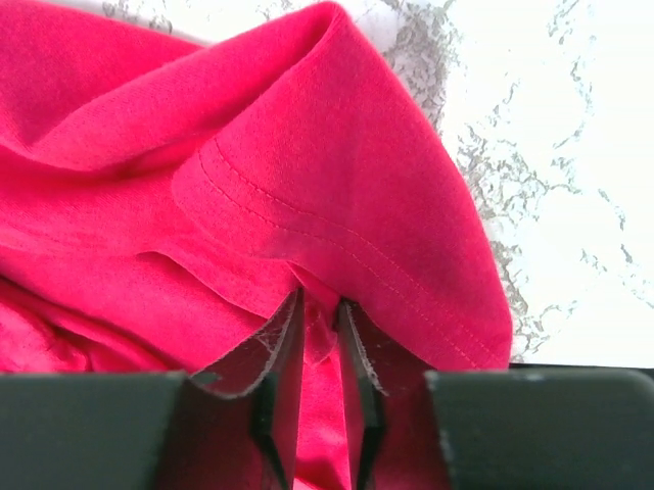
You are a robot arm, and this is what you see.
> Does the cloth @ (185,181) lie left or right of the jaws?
Left.
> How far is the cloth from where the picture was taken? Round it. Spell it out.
Four inches.
